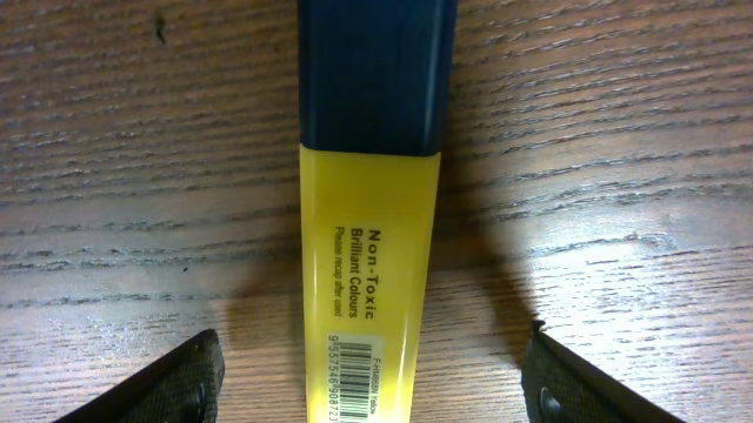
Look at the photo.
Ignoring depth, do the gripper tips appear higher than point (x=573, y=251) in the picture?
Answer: no
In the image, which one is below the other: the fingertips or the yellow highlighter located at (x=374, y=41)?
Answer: the fingertips
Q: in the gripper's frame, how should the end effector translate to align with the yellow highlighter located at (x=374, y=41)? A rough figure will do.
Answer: 0.00 meters right / 0.07 meters up
